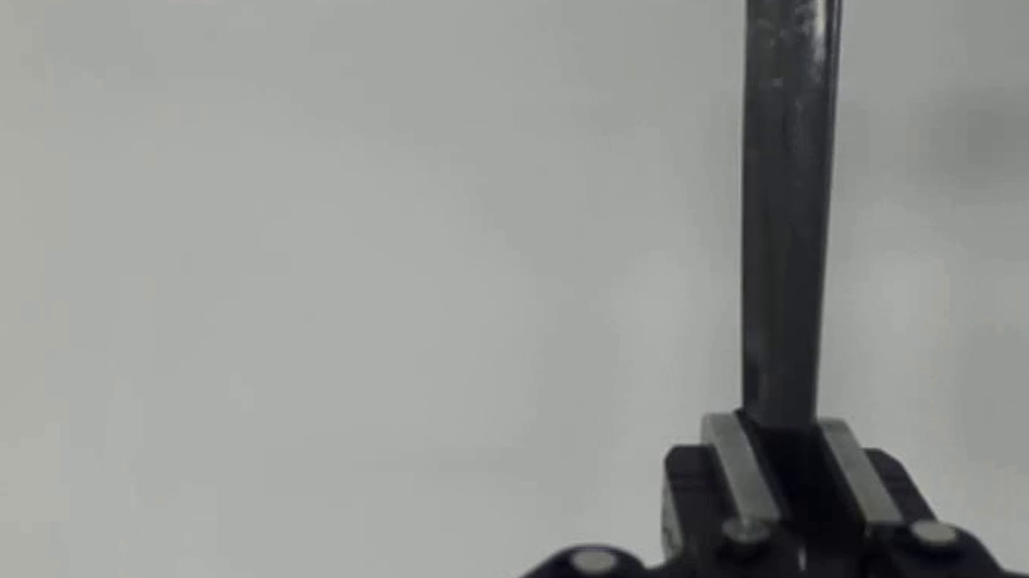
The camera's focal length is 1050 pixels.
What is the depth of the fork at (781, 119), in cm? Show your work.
Actual span ≈ 1.3 cm
Edge pixels: (743, 119), (834, 119)
Apparent span = 834 - 743 = 91 px
Distance = focal length * actual span / apparent span = 1050 * 1.3 / 91 = 15.0 cm
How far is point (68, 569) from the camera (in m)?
0.288
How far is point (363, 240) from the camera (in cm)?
25.0
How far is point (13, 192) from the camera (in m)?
0.287
